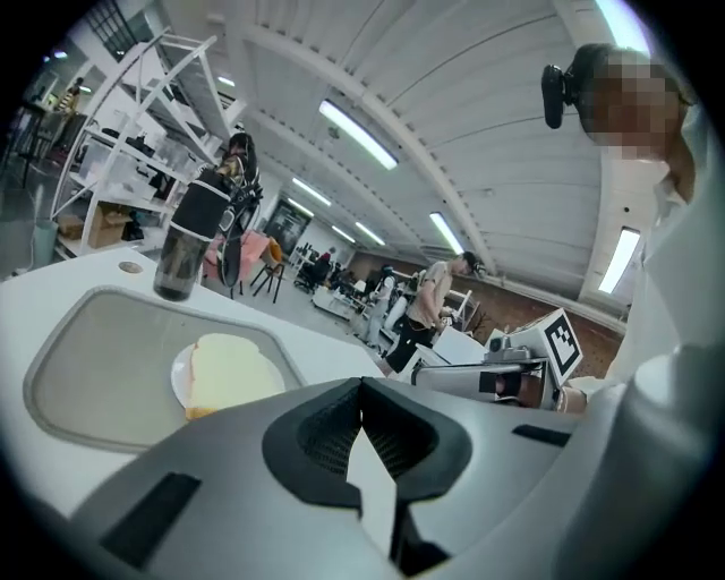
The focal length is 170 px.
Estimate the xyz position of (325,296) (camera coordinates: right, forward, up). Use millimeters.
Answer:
(-804, 3783, -101)

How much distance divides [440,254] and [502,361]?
14.695ft

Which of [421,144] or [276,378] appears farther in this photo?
[421,144]

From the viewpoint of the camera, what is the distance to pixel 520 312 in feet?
8.80

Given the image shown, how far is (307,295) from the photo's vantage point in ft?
14.20

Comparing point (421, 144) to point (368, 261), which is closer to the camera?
point (421, 144)

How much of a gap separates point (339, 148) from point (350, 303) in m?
3.23

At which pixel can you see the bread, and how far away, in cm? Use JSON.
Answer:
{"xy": [230, 369], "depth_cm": 20.7}

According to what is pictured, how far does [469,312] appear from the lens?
339.7 cm

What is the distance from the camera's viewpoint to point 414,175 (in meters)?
2.36

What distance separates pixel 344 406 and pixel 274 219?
548.4 centimetres

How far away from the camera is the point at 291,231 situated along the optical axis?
182.05 inches

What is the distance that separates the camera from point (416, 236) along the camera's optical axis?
4.31 metres

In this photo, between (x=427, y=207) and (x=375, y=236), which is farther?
(x=375, y=236)

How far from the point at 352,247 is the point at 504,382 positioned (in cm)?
514.9

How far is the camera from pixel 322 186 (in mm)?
4297

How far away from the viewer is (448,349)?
128.4 centimetres

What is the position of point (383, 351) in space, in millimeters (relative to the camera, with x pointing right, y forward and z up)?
(426, 3243, -1177)
